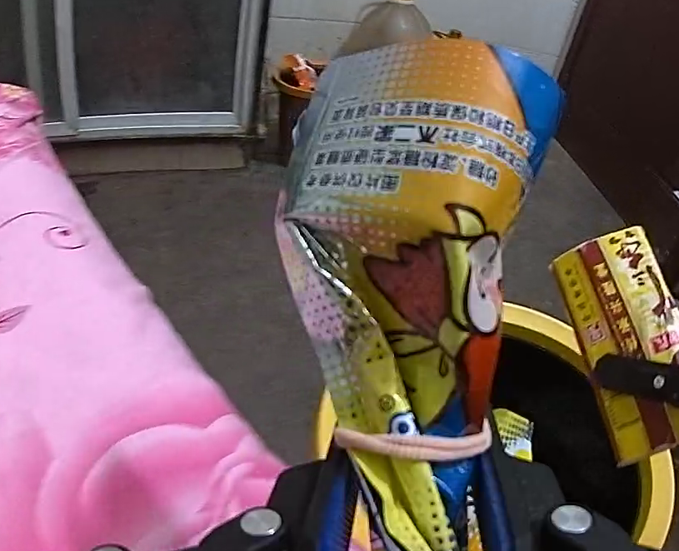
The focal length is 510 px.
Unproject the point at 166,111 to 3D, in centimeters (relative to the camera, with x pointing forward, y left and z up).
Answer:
(125.7, 46.7, 43.0)

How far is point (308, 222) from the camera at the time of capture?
9.8 cm

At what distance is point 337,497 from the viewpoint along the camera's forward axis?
0.09 m

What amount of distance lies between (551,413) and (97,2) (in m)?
1.25

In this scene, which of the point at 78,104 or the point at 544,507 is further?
the point at 78,104

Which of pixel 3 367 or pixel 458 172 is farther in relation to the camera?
pixel 3 367

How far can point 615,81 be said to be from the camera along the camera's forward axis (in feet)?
4.96

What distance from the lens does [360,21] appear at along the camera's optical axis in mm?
1662

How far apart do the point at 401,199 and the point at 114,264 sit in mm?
342

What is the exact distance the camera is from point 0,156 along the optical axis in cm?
42.5

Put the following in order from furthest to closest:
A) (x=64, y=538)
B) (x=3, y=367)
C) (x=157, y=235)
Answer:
(x=157, y=235) → (x=3, y=367) → (x=64, y=538)

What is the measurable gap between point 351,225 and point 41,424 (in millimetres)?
243

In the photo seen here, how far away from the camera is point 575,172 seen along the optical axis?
5.617 feet

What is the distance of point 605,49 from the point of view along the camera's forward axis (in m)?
1.54

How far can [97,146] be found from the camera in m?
1.26

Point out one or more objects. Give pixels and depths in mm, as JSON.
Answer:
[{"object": "snack bag", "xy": [413, 250], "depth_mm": 89}]

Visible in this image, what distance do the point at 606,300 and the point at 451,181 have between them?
0.630ft

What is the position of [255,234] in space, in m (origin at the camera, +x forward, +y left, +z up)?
(1.211, 0.201, 0.098)
